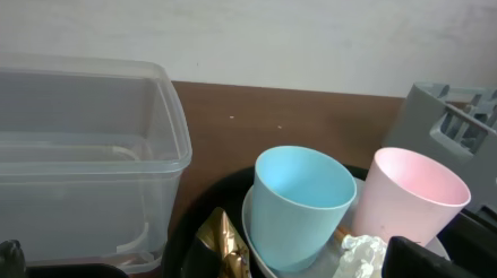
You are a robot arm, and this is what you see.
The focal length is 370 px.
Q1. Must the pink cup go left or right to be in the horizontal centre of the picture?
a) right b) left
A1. b) left

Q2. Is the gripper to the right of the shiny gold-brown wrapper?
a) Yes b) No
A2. b) No

